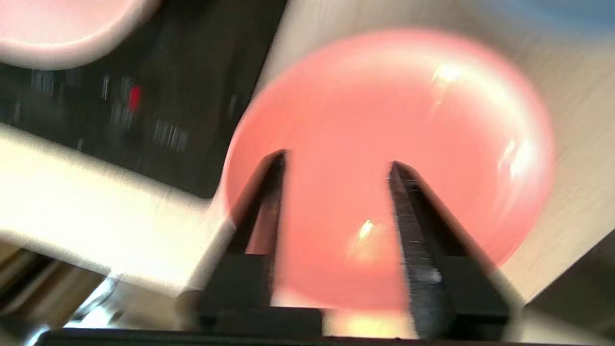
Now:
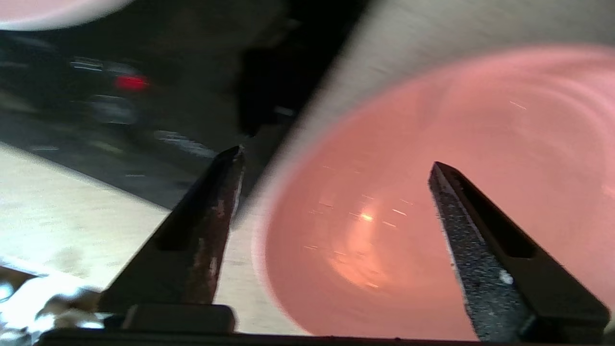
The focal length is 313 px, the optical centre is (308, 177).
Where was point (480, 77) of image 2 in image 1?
[369, 68]
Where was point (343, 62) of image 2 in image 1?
[271, 68]
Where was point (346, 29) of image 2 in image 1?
[268, 45]
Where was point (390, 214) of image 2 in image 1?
[333, 184]
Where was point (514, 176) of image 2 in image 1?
[423, 143]
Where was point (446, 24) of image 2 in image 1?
[333, 34]
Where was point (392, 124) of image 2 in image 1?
[315, 109]
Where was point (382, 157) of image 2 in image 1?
[314, 136]
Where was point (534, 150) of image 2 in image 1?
[431, 120]
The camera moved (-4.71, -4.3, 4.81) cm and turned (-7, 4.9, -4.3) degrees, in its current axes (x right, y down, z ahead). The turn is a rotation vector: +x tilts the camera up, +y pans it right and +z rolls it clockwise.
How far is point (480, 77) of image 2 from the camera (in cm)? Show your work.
Match in image 1: (369, 68)
Lens distortion: small
With the camera's turn undone = (369, 68) rotated by (7, -4.9, 4.3) degrees = (354, 29)
Disparity in x = 354 - 480 = -126 px
Pixels from centre = 354 - 308 = 46 px
Depth = (focal length * move right - pixels from centre * move ahead) / disparity = (313 * (-4.71) - 46 * 4.81) / (-126) = (-1474.23 - 221.26) / (-126) = -1695.49 / (-126) = 13.5 cm
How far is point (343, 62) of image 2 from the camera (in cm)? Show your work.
Match in image 1: (271, 68)
Lens distortion: small
With the camera's turn undone = (271, 68) rotated by (7, -4.9, 4.3) degrees = (251, 17)
Disparity in x = 251 - 343 = -92 px
Pixels from centre = 251 - 308 = -57 px
Depth = (focal length * move right - pixels from centre * move ahead) / disparity = (313 * (-4.71) - (-57) * 4.81) / (-92) = (-1474.23 - (-274.17)) / (-92) = -1200.06 / (-92) = 13.0 cm
